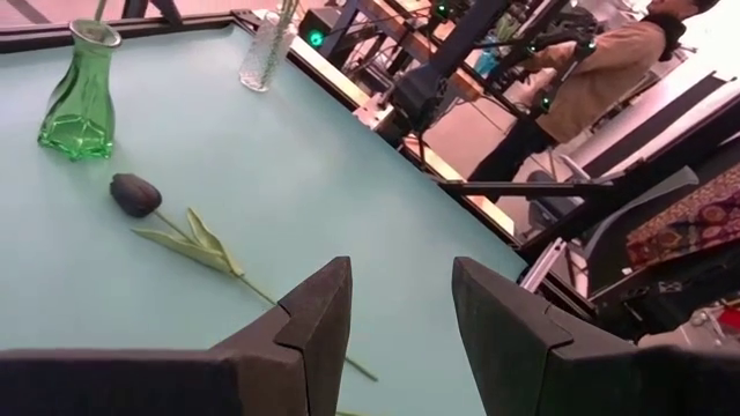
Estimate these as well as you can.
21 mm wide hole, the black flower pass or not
no

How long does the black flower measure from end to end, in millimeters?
48 mm

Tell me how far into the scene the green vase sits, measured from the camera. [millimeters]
353 mm

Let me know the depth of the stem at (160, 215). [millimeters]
381 mm

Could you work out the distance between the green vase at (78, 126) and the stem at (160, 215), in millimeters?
110 mm

